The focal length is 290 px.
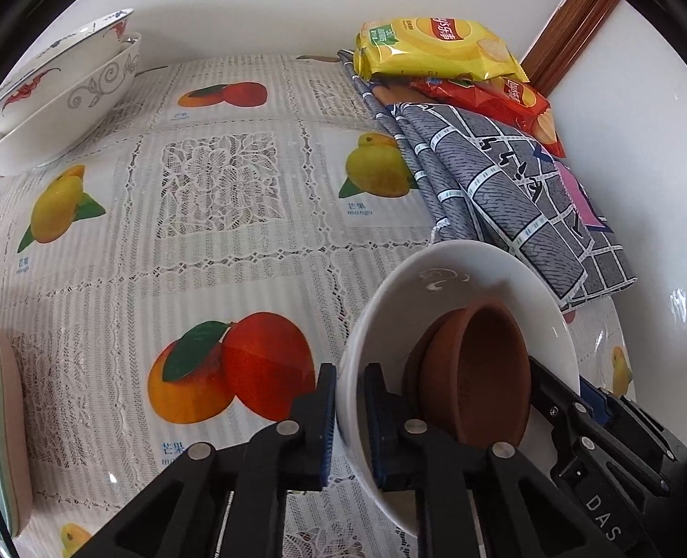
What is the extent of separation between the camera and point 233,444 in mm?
107

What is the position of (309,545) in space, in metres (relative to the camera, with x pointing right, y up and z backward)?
(-0.018, -0.126, -0.091)

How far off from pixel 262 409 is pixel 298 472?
2.48 inches

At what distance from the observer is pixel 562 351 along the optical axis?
4.36 inches

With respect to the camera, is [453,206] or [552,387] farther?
[453,206]

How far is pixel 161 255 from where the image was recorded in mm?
135

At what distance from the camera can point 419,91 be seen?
270mm

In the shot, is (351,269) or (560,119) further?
(560,119)

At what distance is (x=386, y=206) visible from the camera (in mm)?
189

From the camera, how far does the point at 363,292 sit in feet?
0.512

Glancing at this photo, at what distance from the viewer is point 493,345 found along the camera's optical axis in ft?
0.381

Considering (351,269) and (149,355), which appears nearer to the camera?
(149,355)

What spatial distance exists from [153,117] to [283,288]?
201mm

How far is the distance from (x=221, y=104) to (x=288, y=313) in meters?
0.199

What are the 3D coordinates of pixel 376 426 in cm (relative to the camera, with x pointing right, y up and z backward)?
(1.0, -4.3, -7.5)

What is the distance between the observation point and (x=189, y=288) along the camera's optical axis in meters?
0.132

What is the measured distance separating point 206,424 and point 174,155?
0.564 ft
